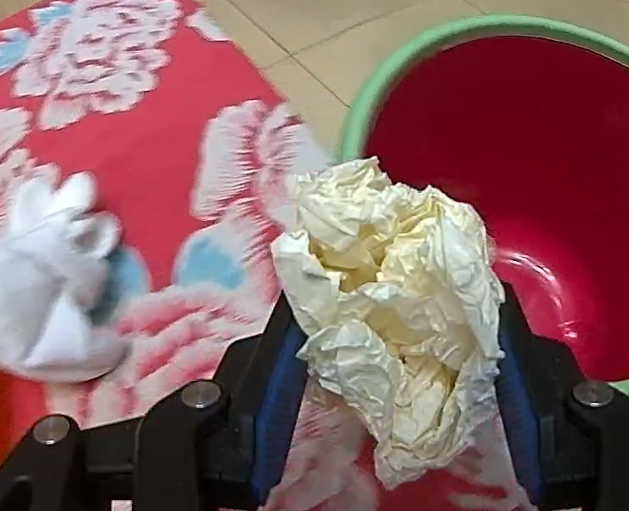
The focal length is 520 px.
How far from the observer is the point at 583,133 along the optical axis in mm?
341

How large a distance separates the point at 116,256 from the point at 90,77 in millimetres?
119

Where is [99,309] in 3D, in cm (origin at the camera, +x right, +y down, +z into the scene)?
(-8.5, 2.4, 19.4)

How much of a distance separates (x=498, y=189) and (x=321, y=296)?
36.9 cm

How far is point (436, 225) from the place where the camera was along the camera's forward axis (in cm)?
9.8

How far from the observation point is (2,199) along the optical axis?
0.22 meters

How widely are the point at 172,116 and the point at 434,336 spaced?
193mm

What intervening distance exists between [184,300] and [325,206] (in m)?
0.11

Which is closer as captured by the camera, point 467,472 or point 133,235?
point 467,472

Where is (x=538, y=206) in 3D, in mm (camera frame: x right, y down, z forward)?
(196, -40, 429)

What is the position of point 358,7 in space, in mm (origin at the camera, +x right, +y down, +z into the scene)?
(95, -608, 1183)

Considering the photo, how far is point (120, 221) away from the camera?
21.5 centimetres

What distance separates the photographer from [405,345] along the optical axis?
10.1 cm

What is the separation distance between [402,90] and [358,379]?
0.22 metres

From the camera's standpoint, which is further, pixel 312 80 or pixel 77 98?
pixel 312 80

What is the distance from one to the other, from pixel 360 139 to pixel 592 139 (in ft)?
0.65

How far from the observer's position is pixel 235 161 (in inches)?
9.05

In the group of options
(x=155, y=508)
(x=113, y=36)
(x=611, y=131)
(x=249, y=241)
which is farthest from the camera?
(x=611, y=131)

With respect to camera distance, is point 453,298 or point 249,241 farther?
point 249,241

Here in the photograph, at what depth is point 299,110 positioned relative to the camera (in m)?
1.00

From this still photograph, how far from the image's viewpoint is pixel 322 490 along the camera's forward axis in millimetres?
161

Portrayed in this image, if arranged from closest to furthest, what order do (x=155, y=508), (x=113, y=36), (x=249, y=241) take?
1. (x=155, y=508)
2. (x=249, y=241)
3. (x=113, y=36)

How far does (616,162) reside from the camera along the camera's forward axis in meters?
0.34
